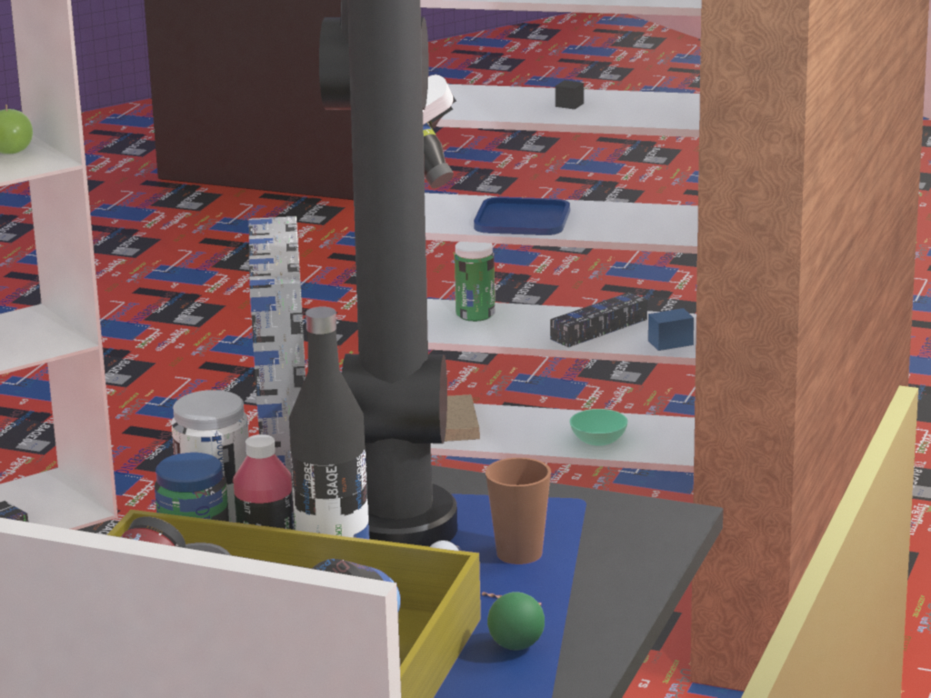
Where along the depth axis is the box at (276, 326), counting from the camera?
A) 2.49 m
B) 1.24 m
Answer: A) 2.49 m
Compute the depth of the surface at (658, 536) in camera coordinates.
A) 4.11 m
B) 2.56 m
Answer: B) 2.56 m
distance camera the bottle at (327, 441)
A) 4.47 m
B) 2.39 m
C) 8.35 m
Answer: B) 2.39 m
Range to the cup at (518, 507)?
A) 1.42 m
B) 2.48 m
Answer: B) 2.48 m
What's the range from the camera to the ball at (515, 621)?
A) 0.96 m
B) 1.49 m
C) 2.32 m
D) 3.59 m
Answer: C) 2.32 m
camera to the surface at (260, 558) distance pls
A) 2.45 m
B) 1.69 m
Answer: A) 2.45 m
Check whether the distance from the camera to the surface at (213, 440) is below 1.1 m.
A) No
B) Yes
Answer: A) No
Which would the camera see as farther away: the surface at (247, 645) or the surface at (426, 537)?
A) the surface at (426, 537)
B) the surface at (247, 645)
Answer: A) the surface at (426, 537)
